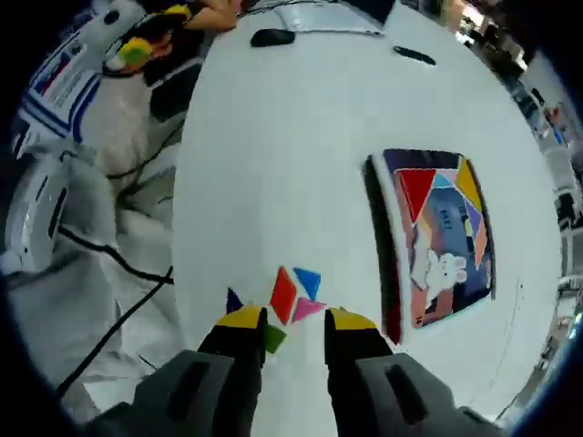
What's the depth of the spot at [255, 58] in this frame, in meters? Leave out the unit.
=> 0.264
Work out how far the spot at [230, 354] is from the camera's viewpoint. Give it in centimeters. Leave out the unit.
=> 6.3
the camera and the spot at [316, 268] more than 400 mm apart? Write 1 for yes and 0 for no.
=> 0
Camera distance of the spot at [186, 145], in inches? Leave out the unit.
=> 9.0
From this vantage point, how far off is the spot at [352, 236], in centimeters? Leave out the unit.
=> 19.0
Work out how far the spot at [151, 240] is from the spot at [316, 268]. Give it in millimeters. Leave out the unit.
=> 236
